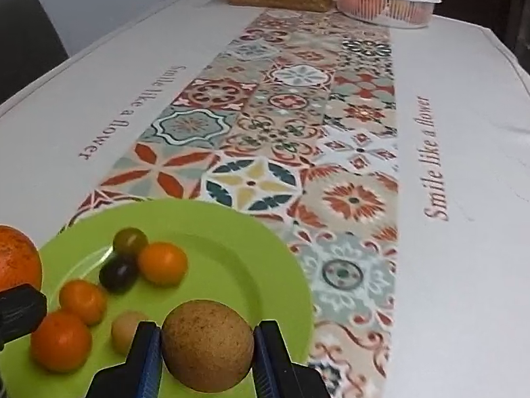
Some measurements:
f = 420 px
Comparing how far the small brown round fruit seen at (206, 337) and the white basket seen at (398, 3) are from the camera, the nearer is the small brown round fruit.
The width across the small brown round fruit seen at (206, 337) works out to 2.5 centimeters.
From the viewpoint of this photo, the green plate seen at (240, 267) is 30.6 centimeters away.
